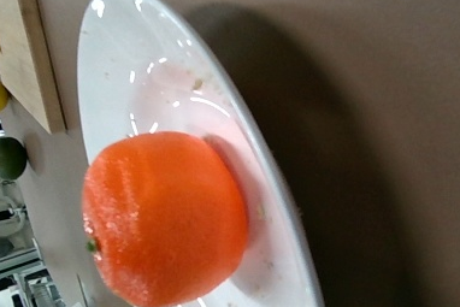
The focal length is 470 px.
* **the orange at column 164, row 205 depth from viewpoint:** 16.3 cm
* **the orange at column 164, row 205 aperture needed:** 5.9 cm
